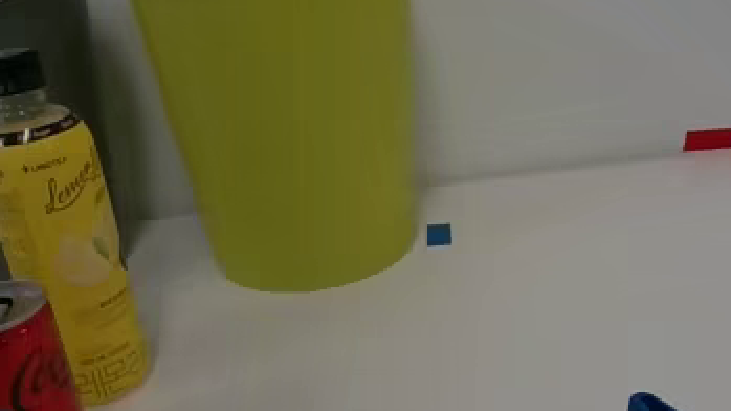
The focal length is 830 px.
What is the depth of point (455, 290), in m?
0.550
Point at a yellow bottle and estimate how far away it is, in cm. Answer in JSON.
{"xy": [45, 189], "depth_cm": 43.3}
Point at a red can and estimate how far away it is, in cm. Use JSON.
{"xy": [11, 347], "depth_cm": 36.8}
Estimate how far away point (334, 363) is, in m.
0.488
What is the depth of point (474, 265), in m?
0.579
